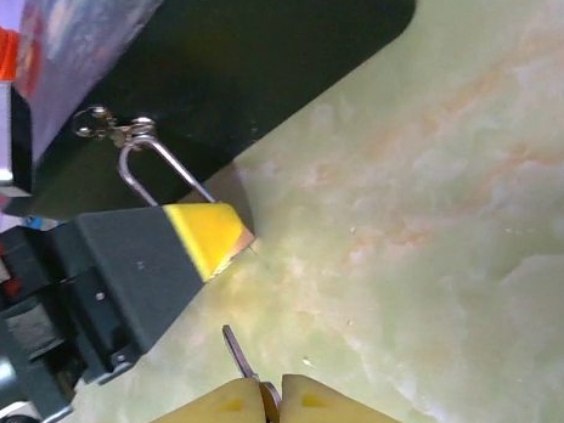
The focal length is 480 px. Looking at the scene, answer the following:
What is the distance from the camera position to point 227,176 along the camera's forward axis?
0.844 feet

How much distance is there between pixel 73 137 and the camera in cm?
20.7

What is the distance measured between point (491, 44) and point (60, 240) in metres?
0.170

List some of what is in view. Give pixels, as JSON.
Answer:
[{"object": "key", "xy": [237, 354]}]

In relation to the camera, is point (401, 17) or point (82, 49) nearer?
point (401, 17)

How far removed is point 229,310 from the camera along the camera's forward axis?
0.233 meters

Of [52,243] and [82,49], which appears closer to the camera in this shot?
[52,243]

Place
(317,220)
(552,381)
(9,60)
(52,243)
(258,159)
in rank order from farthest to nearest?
(9,60)
(258,159)
(317,220)
(52,243)
(552,381)

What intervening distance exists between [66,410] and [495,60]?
0.602ft

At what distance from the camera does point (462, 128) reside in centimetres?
16.2

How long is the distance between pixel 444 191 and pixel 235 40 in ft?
0.302

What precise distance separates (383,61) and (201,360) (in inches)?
6.60

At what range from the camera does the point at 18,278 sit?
159mm

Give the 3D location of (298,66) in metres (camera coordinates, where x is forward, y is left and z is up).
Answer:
(0.194, -0.007, 0.059)

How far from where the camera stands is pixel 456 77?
16.8cm

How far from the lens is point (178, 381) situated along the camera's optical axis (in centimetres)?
25.3

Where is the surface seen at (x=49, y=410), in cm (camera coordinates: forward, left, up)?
(15.2, 7.7, -6.6)

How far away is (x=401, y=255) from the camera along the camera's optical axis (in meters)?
0.169
